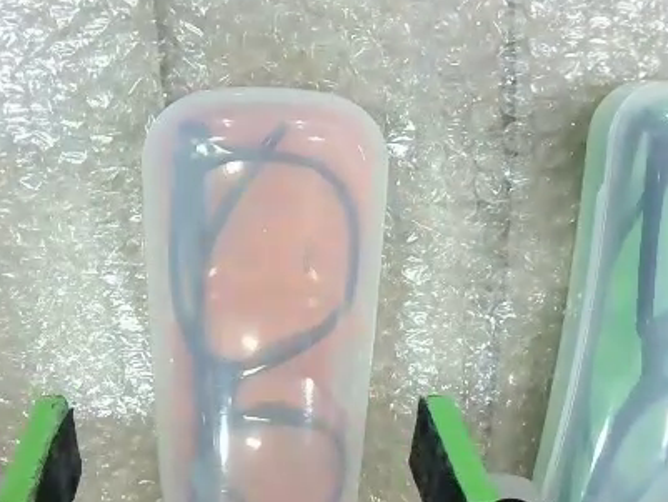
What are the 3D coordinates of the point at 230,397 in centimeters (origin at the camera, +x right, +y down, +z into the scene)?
(-3.2, 4.6, 18.4)

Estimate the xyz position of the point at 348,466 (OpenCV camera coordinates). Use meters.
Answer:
(0.006, 0.071, 0.192)

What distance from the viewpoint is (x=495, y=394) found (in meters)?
0.184

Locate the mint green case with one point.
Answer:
(663, 297)

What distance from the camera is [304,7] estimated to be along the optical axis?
14.9 cm

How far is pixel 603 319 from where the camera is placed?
0.155m

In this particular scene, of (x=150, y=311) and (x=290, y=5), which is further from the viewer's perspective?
(x=150, y=311)

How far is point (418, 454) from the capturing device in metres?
0.138

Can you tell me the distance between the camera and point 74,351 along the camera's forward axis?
0.179m

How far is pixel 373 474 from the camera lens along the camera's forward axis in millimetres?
194

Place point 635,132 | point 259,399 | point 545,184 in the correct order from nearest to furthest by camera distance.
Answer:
point 635,132
point 545,184
point 259,399

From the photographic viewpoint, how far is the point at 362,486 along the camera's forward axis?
19.5 cm

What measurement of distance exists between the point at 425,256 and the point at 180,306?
73 millimetres

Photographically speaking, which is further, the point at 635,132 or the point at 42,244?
the point at 42,244

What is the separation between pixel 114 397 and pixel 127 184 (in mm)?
72

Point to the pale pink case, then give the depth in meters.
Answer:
[264, 347], 0.179 meters

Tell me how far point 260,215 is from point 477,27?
0.257 ft

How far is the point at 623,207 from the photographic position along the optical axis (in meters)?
0.147
